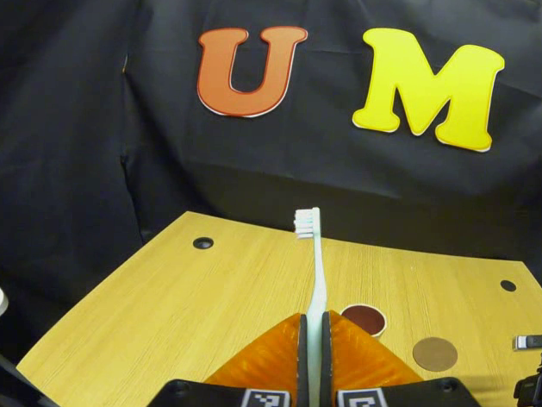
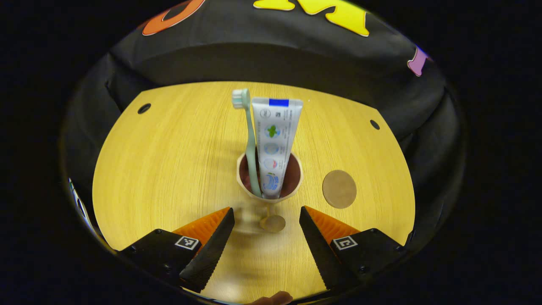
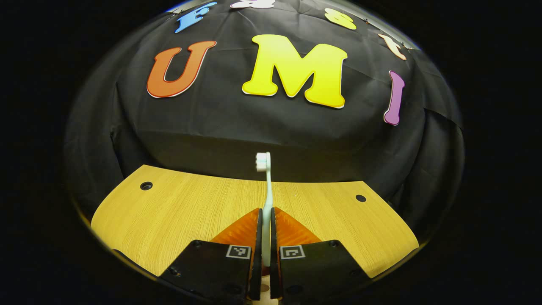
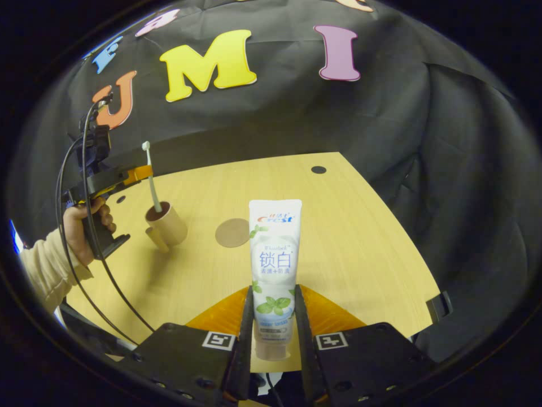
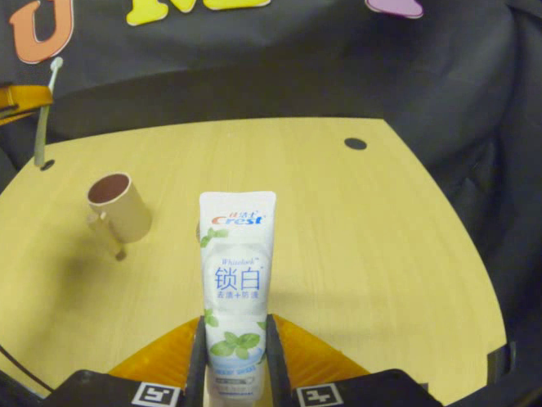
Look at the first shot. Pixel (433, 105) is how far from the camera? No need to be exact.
50 centimeters from the camera.
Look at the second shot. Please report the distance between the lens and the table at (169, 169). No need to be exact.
Its depth is about 21 centimeters.
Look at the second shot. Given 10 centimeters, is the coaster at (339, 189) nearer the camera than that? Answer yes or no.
No.
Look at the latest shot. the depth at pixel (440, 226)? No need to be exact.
I'd say 42 centimeters.
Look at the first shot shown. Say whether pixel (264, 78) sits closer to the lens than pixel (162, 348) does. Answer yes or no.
No.
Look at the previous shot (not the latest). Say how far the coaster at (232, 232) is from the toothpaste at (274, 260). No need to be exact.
It's about 35 centimeters.
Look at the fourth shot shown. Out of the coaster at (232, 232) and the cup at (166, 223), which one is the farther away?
My answer is the coaster.
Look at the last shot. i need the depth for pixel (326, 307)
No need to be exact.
32 centimeters from the camera.
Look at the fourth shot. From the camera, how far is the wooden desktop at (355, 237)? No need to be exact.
Approximately 40 centimeters.
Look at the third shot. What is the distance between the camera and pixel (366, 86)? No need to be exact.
Roughly 36 centimeters.
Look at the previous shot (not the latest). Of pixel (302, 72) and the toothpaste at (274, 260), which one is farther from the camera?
Pixel (302, 72) lies farther out.
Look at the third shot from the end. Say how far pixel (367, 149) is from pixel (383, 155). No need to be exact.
Around 12 centimeters.
